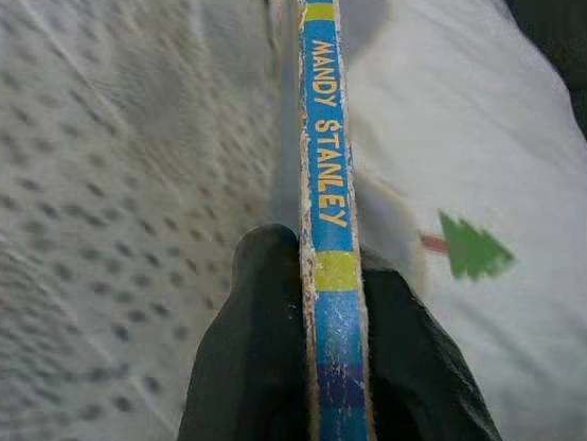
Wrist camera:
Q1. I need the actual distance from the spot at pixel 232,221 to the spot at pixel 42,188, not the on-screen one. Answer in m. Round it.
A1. 0.10

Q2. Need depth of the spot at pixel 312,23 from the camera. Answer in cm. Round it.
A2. 9

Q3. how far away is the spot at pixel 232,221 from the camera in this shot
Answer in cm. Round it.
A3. 25

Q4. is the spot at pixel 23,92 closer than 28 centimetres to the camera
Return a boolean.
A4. True

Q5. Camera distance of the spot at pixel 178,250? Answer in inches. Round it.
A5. 8

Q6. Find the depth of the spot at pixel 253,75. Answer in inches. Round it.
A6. 14

